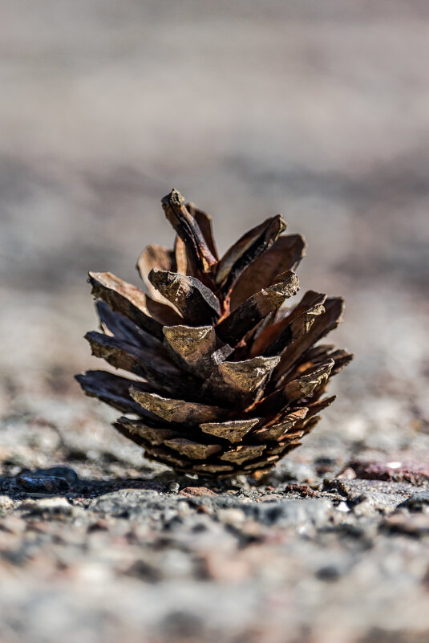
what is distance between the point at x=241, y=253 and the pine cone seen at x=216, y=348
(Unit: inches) 0.7
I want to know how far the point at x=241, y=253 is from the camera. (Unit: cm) 15.6
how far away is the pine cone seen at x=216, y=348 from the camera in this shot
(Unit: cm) 14.8
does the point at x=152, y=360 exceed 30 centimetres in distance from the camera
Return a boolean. False
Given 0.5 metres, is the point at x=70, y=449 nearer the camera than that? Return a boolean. True
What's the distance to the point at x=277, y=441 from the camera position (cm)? 14.9
